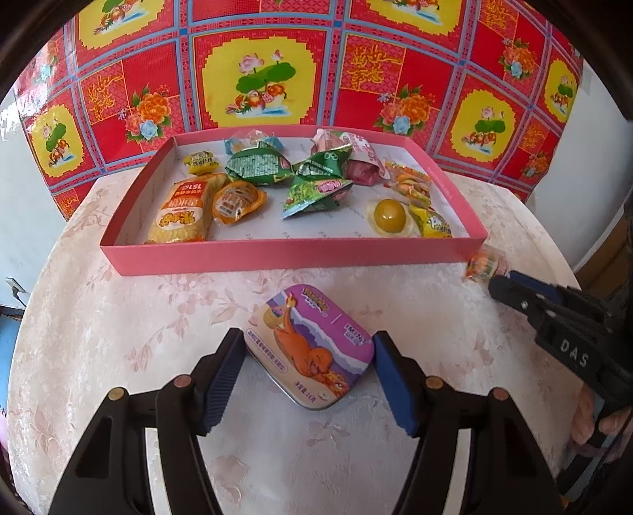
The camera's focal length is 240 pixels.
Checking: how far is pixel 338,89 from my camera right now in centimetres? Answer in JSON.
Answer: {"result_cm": 20.1}
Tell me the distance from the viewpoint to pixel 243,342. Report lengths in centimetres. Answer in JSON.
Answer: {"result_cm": 11.4}
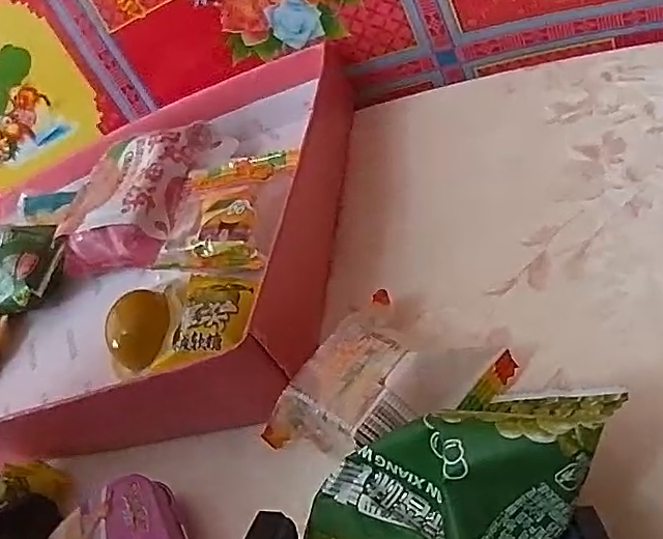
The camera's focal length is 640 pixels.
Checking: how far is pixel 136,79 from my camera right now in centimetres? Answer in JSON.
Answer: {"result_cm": 29.5}
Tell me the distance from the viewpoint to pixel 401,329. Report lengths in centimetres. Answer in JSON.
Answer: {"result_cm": 17.7}
